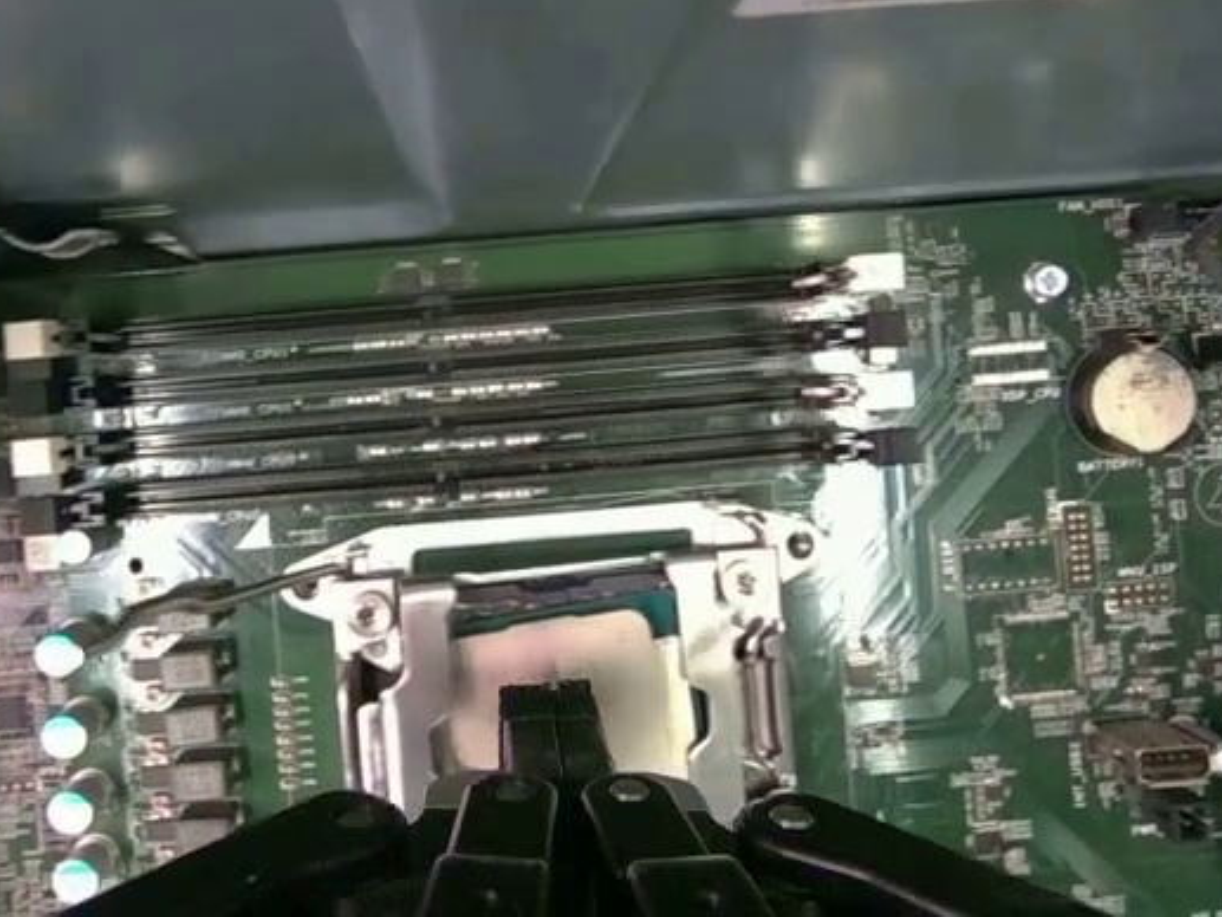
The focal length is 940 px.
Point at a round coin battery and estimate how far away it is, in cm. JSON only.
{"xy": [1131, 391], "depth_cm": 17.5}
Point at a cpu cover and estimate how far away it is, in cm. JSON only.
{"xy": [395, 646], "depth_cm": 17.4}
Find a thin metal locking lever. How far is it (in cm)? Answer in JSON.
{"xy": [228, 592], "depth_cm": 17.7}
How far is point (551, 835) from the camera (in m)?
0.100
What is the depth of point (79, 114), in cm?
9.8
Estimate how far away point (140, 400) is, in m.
0.175
